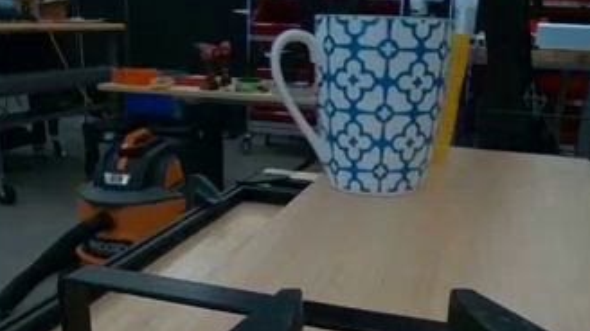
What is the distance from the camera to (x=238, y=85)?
3.384m

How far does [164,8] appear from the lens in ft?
15.438

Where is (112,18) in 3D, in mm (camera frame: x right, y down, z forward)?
(-1402, -1122, 4717)

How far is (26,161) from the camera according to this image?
463.0cm

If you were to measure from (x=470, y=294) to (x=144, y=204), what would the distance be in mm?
2251

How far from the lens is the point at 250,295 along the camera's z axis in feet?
0.517

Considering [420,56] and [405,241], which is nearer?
[405,241]

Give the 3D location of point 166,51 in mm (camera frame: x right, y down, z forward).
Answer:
(-997, -883, 4734)

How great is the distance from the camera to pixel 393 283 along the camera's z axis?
23.9 cm

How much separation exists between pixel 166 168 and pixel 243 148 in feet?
7.926

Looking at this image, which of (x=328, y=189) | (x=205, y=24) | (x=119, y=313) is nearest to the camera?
(x=328, y=189)

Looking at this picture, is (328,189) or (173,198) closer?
(328,189)

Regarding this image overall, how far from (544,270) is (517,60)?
451mm

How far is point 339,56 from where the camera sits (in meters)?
0.342

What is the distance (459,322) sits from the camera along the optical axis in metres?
0.095

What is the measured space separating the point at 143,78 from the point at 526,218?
3450 mm

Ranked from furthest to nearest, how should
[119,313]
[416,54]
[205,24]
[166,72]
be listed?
[205,24]
[166,72]
[119,313]
[416,54]

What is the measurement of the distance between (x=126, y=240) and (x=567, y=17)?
2.987 m

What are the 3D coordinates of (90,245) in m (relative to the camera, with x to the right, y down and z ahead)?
(-0.789, 0.315, 2.296)

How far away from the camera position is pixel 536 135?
26.81 inches

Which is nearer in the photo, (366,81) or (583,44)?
(366,81)

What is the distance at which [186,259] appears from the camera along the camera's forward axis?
2.112 feet

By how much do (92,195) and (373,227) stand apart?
7.239 feet
